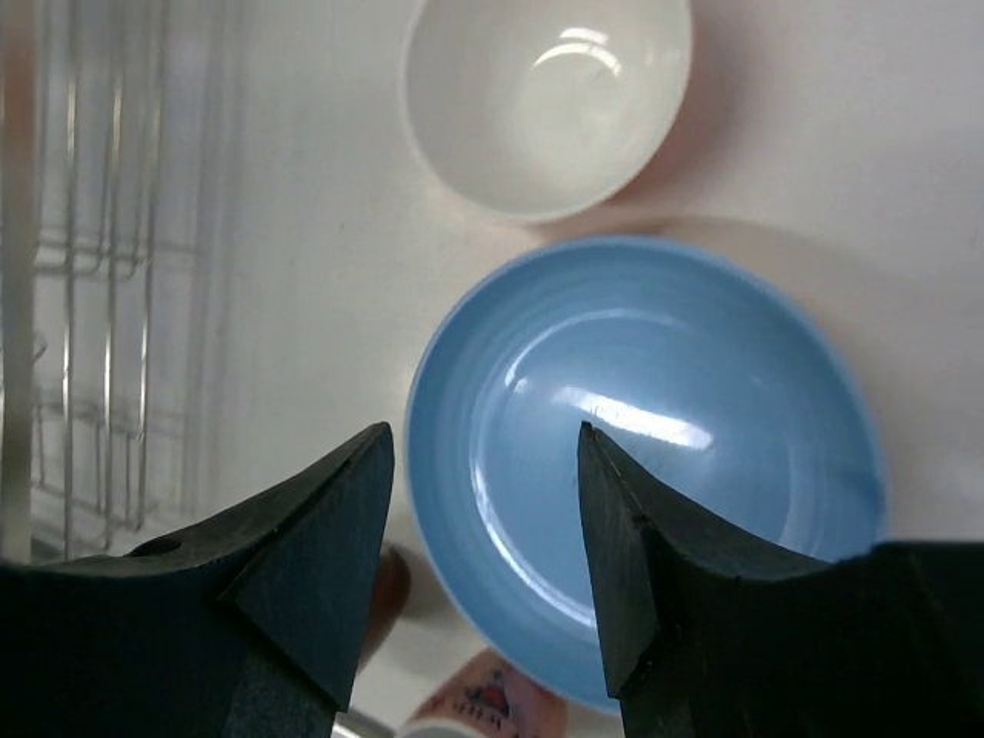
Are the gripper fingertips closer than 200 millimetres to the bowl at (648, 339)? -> yes
